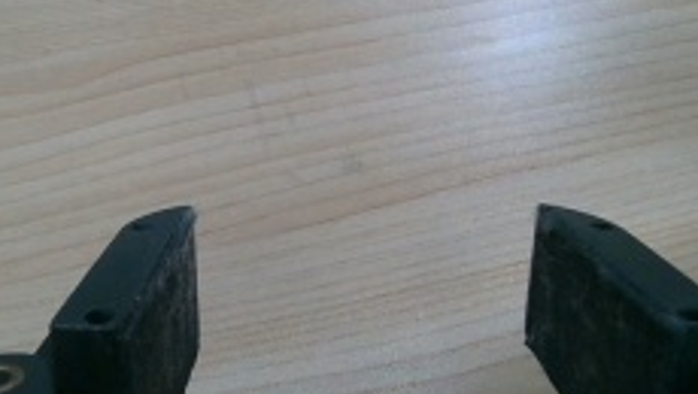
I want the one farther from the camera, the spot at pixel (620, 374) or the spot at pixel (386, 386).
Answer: the spot at pixel (386, 386)
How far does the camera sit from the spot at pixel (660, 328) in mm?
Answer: 74 millimeters
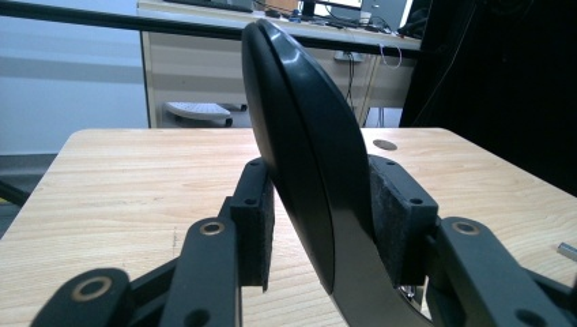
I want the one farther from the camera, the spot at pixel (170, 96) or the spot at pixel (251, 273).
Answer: the spot at pixel (170, 96)
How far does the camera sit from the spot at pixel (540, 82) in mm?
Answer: 1199 millimeters
